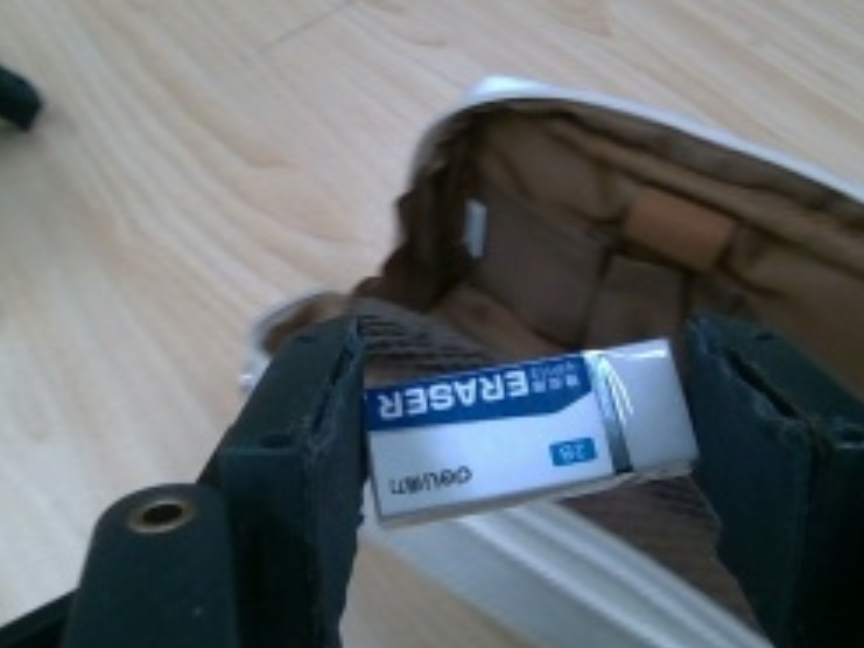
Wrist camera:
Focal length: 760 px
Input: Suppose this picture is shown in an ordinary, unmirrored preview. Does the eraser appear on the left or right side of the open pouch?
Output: left
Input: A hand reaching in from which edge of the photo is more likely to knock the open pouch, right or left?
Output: right
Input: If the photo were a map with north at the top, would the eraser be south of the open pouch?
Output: yes
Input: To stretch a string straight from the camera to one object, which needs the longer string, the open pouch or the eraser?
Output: the open pouch
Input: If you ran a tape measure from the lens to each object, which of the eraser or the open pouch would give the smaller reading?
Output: the eraser
